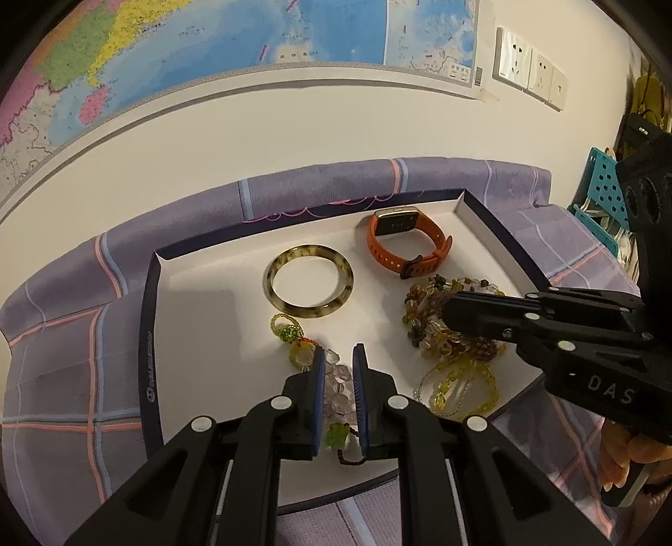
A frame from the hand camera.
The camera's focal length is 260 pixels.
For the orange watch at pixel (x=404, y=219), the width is 2.6 inches.
